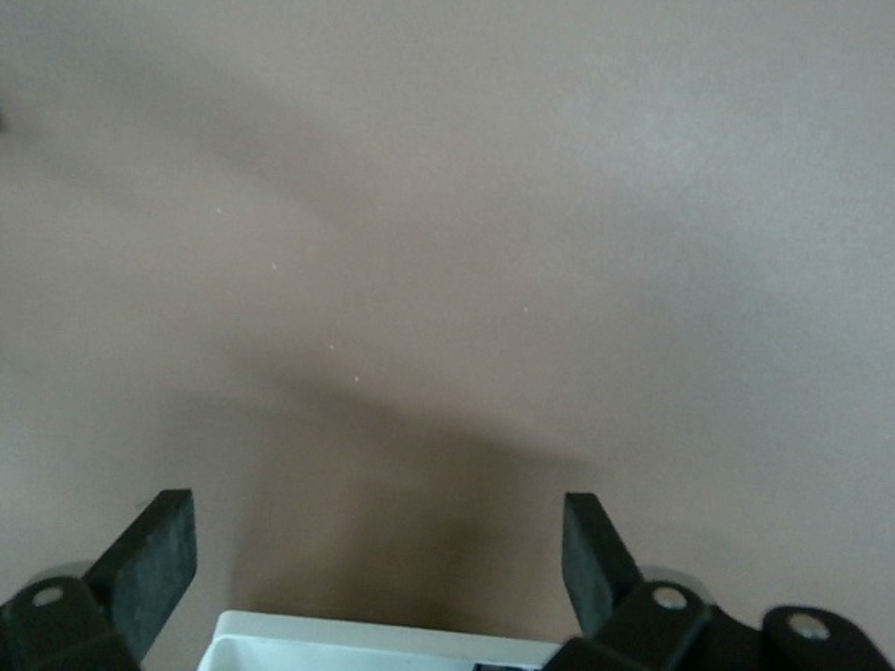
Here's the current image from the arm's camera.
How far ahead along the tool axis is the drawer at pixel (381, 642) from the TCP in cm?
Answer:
26.8 cm
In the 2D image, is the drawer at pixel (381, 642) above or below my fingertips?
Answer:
below
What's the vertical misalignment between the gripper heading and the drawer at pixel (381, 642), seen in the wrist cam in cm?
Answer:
down 21.8 cm
